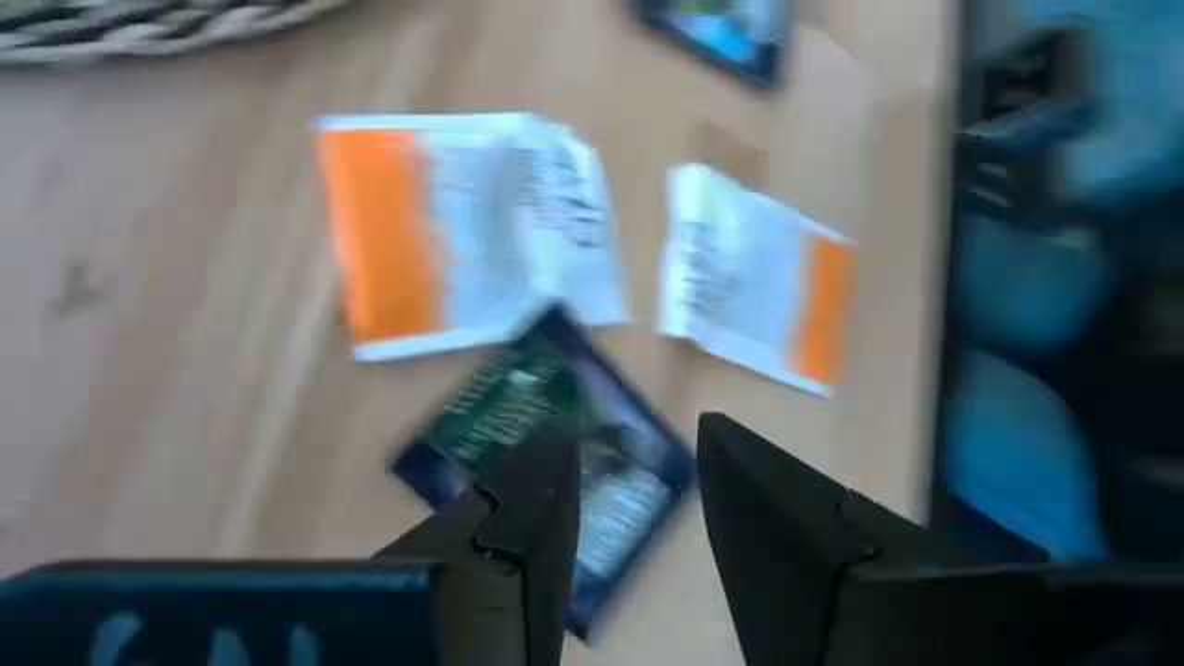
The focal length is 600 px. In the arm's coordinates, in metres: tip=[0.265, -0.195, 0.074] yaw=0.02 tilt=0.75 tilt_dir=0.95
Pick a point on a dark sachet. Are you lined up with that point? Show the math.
Dark sachet: pixel (544, 380)
Going straight down, the gripper lands at: (515, 456)
Gap right in the image ≈ 0.007 m
Gap up in the image ≈ 0.022 m
Image right, in the arm's axes = (cos(yaw), sin(yaw)) = (cos(0.02), sin(0.02)) = (1.000, 0.020)
Image up, in the arm's axes = (-sin(yaw), cos(yaw)) = (-0.020, 1.000)
Move = gap right * image right + gap up * image up = 0.007 * (1.000, 0.020) + 0.022 * (-0.020, 1.000) = (0.007, 0.022) m
New position = tip + move = (0.265, -0.195) + (0.007, 0.022) = (0.272, -0.173) m
Distance to move = sqrt(0.007^2 + 0.022^2) = 0.023 m
Lined up (within 0.02 m)? 0.023 >= 0.02, so no
